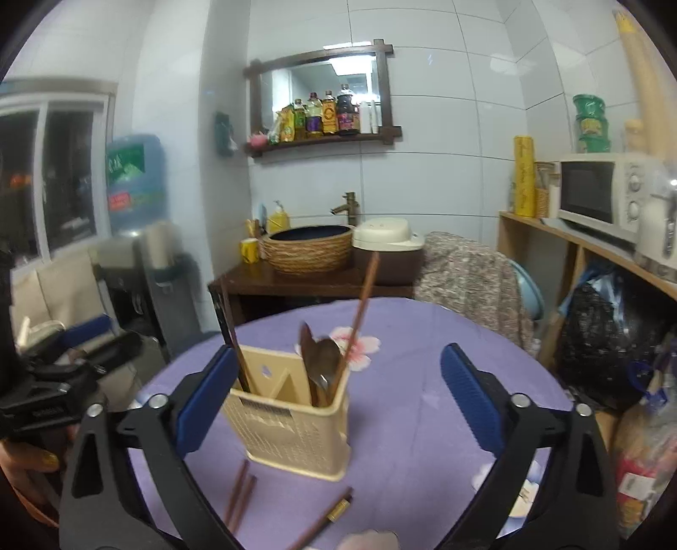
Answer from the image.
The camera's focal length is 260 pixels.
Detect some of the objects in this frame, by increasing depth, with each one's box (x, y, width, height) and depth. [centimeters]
- beige plastic utensil basket: [222, 346, 128, 135]; 21.1 cm
- blue water bottle: [106, 135, 61, 100]; 75.2 cm
- woven basin: [263, 226, 89, 49]; 87.7 cm
- wood framed mirror: [244, 39, 158, 118]; 107.6 cm
- yellow mug: [239, 238, 20, 26]; 118.4 cm

